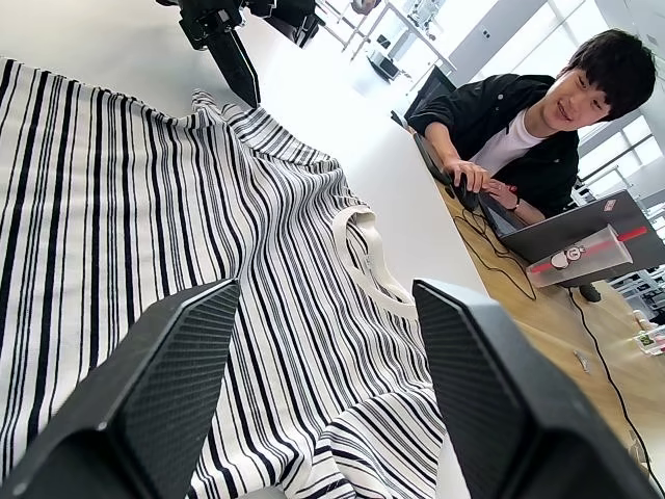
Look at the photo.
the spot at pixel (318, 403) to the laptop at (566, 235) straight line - 72.8 centimetres
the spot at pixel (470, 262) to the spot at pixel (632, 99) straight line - 66.2 centimetres
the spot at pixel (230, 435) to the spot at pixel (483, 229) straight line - 69.3 centimetres
